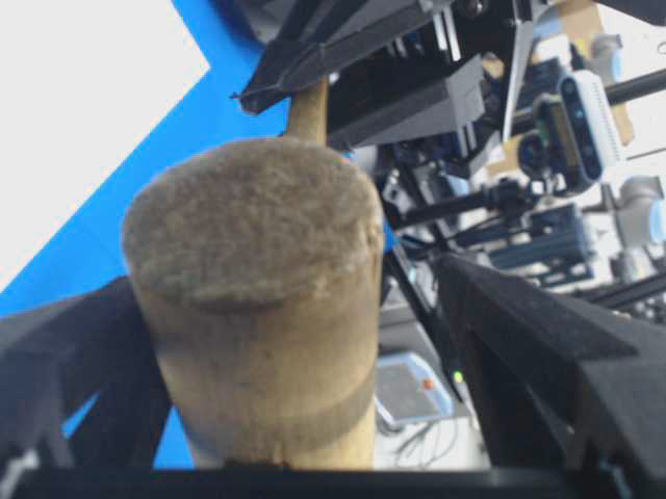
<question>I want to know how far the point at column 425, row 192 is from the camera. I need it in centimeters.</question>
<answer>90.4 cm</answer>
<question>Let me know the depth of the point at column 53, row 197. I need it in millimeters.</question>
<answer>373 mm</answer>
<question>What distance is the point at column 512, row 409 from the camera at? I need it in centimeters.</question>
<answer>13.0 cm</answer>
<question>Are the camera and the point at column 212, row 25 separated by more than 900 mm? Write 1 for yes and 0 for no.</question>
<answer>0</answer>
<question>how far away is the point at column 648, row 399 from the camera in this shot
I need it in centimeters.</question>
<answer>8.8 cm</answer>
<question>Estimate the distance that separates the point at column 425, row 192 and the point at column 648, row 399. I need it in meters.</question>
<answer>0.827 m</answer>
